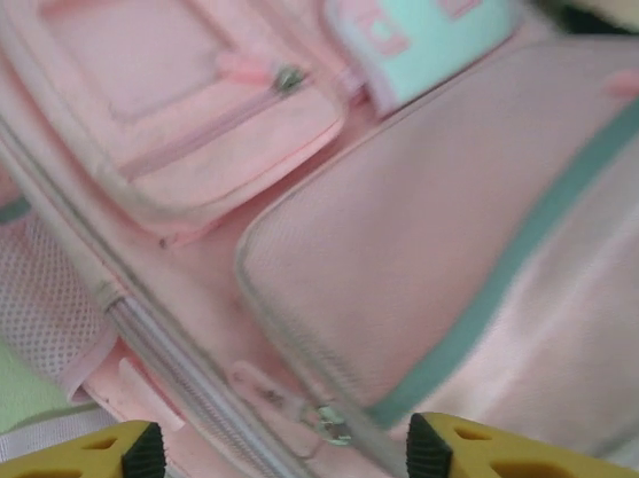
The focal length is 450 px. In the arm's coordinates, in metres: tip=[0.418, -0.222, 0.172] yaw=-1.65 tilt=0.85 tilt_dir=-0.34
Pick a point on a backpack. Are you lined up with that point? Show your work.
Backpack: pixel (431, 241)
Spot straight below the gripper: (229, 441)
Offset right in the picture ~ 0.073 m
Offset up in the picture ~ 0.075 m
Picture right, in the arm's axes = (cos(yaw), sin(yaw)) = (cos(-1.65), sin(-1.65)) = (-0.079, -0.997)
Picture up, in the arm's axes = (-sin(yaw), cos(yaw)) = (0.997, -0.079)
Move = offset right * picture right + offset up * picture up = 0.073 * (-0.079, -0.997) + 0.075 * (0.997, -0.079) = (0.069, -0.079) m
Target = tip + move = (0.418, -0.222) + (0.069, -0.079) = (0.487, -0.301) m
Distance to move = sqrt(0.069**2 + (-0.079)**2) = 0.105 m
Lined up (within 0.02 m)? 0.105 >= 0.02, so no
